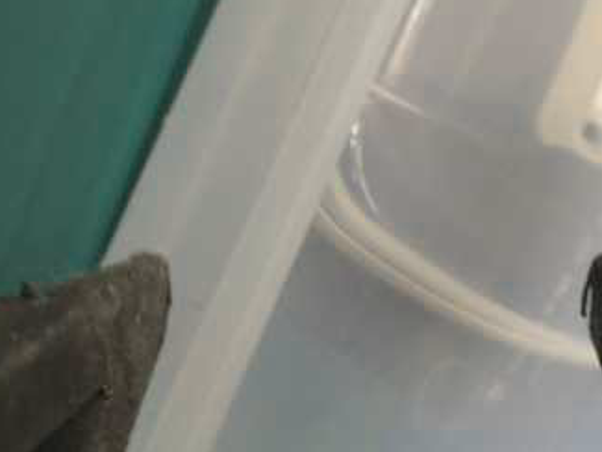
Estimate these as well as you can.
Input: Which object has the greater depth, point (x=119, y=425) or point (x=180, y=56)?
Output: point (x=180, y=56)
Input: distance from camera to point (x=491, y=36), in inches?
Output: 8.9
Input: is point (x=502, y=238) further away than 4.9 inches from cam
Answer yes or no.
Output: Yes
Input: For this photo, is point (x=132, y=326) or point (x=12, y=417) closer to the camera?
Output: point (x=12, y=417)
Input: What's the distance to point (x=30, y=247) from the camera position, in inches?
Output: 7.7
Input: Give me the direct distance from point (x=119, y=425) to point (x=491, y=36). Give it in inches.
Output: 4.6
